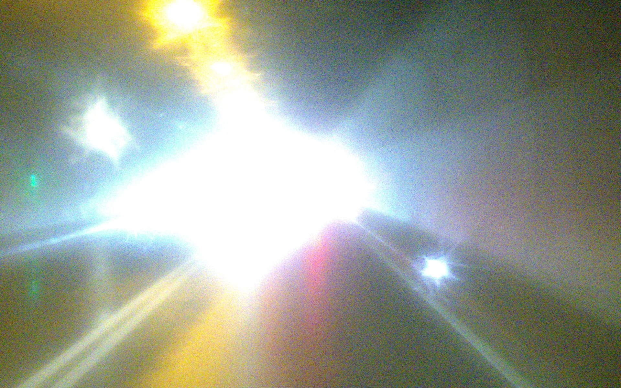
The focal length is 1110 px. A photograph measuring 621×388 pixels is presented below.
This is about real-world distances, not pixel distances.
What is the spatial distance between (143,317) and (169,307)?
939 mm

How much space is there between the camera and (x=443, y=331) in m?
11.2

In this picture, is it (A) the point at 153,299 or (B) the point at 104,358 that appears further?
(A) the point at 153,299

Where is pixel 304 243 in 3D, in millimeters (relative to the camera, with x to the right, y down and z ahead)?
(-115, 1614, 33415)

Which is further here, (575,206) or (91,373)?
(575,206)

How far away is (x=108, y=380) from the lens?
8582 millimetres

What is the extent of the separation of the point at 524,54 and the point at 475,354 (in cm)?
725

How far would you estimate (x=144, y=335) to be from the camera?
11.4 metres

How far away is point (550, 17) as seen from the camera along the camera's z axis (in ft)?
45.9

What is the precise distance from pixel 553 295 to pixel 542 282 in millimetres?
1365

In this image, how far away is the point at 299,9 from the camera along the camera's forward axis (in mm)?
25228

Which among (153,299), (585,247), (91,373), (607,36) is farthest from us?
(153,299)

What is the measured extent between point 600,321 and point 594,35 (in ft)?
10.8

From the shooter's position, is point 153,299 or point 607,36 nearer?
point 607,36

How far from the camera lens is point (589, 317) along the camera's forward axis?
1140 cm

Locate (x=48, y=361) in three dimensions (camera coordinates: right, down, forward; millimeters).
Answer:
(-2029, 1330, 8640)

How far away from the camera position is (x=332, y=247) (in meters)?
33.4

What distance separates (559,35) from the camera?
13640 mm

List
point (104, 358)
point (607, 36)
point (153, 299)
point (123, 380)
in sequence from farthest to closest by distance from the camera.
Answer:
point (153, 299), point (607, 36), point (104, 358), point (123, 380)

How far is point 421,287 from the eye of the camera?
53.4 feet

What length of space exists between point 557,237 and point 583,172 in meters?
1.23

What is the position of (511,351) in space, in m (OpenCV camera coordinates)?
(1.69, 1.34, 9.24)

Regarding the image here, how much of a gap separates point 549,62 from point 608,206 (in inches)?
124
